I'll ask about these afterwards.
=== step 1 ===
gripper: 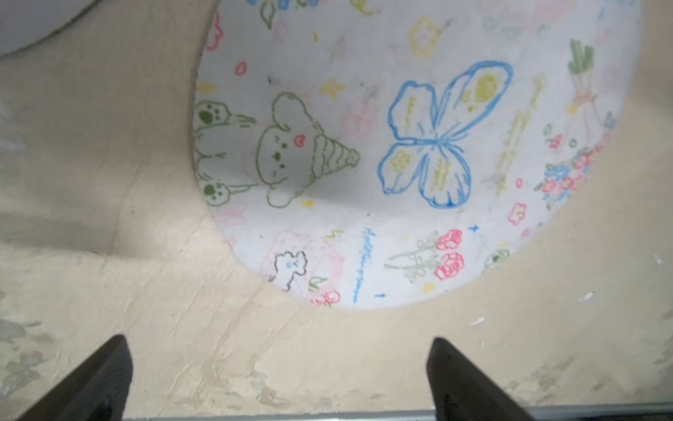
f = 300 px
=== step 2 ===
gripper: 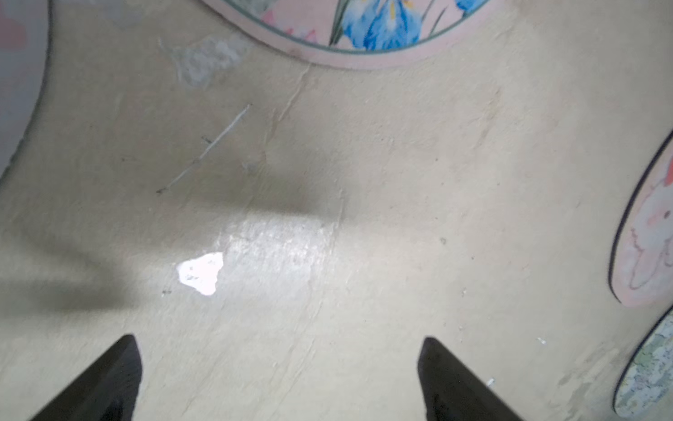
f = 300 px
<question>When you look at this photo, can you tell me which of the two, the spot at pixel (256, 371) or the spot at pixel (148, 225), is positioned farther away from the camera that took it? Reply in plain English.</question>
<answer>Probably the spot at pixel (256, 371).</answer>
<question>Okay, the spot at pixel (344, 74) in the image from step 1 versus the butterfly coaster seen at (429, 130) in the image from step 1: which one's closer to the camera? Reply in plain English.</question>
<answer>I'd say the spot at pixel (344, 74) in the image from step 1.</answer>
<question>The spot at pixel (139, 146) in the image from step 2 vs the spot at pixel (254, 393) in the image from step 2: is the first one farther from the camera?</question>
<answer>No</answer>
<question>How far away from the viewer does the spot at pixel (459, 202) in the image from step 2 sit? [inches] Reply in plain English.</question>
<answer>It's 6.0 inches away.</answer>
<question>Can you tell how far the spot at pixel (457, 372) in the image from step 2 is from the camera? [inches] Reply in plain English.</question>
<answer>Around 3.6 inches.</answer>
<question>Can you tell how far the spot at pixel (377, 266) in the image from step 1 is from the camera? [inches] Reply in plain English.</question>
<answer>It's about 6.2 inches away.</answer>
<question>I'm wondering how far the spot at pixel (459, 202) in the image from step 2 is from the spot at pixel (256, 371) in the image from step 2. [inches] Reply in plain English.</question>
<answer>4.6 inches</answer>
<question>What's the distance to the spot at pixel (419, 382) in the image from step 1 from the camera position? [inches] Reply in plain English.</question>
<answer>It's roughly 8.7 inches from the lens.</answer>
